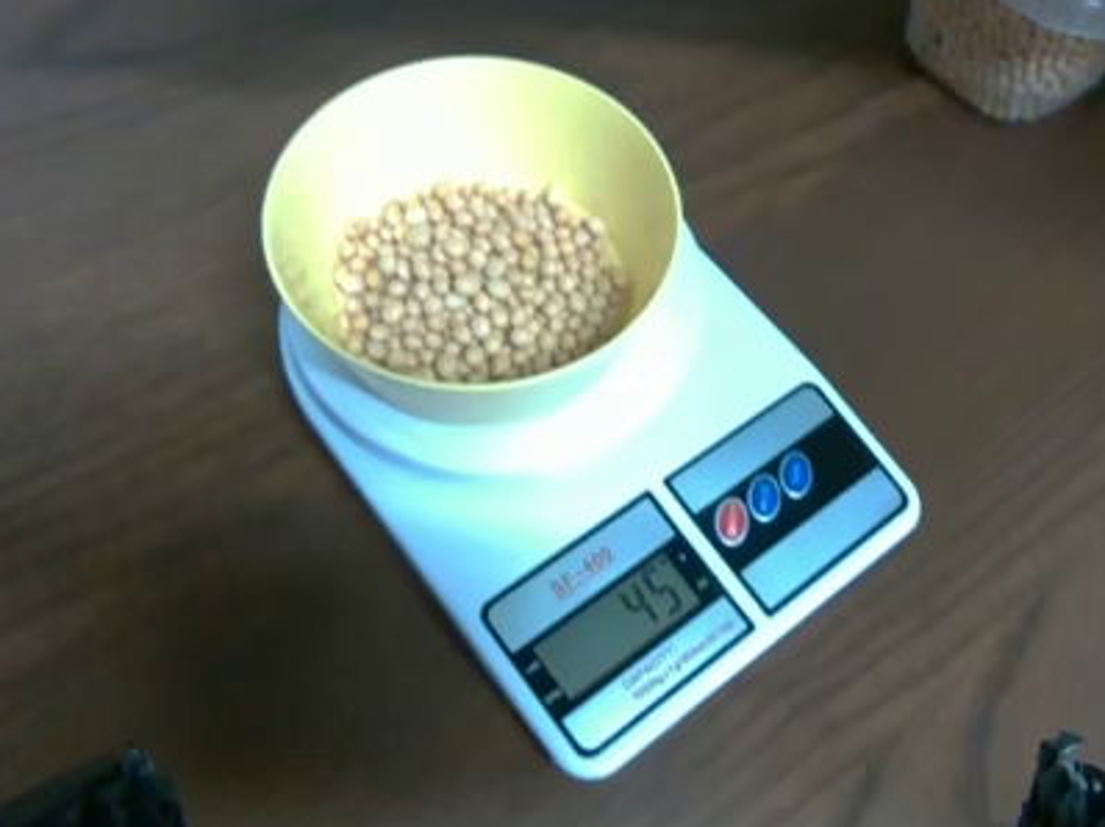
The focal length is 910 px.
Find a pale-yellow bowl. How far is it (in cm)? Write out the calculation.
Pixel: (498, 120)
Edge pixels: (323, 341), (631, 117)
Size in the image = √((631 − 323)² + (341 − 117)²) = 381 px
Physical size ≈ 11.6 cm
Depth = focal length × physical size / size in the image = 910 × 11.6 / 381 = 27.7 cm
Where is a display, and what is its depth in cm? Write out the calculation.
Pixel: (645, 603)
Edge pixels: (553, 673), (682, 578)
Size in the image = √((682 − 553)² + (673 − 578)²) = 160 px
Physical size ≈ 5.0 cm
Depth = focal length × physical size / size in the image = 910 × 5.0 / 160 = 28.4 cm
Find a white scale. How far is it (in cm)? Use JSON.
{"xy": [634, 531], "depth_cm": 28.6}
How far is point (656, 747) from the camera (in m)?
0.279
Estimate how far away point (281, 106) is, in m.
0.378
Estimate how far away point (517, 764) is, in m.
0.274
